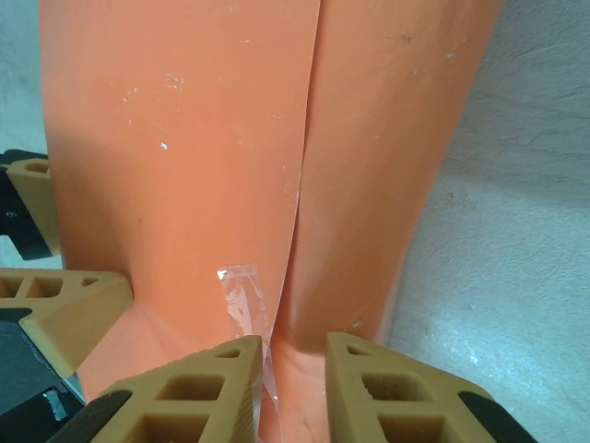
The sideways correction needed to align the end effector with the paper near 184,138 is 3.4 cm to the left.
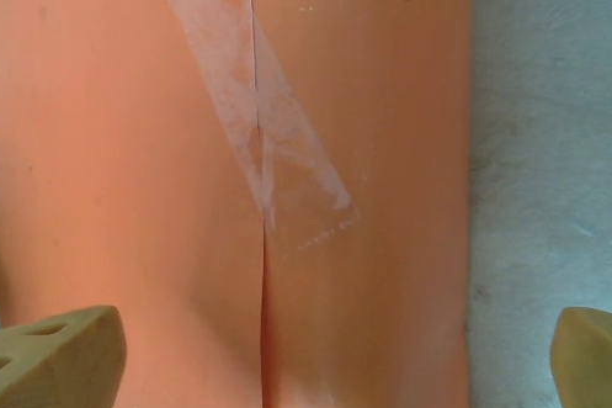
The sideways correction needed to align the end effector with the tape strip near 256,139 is 1.5 cm to the left.
